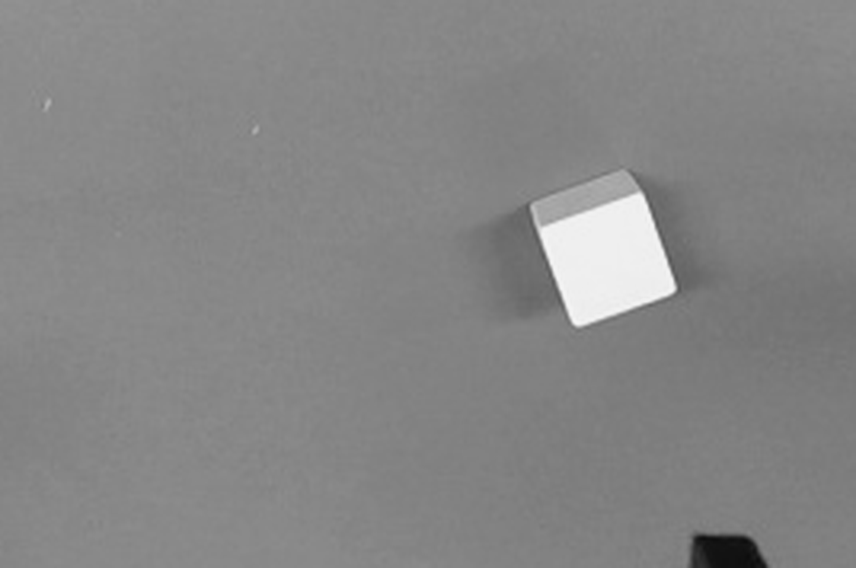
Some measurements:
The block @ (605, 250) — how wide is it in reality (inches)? 1.9 in
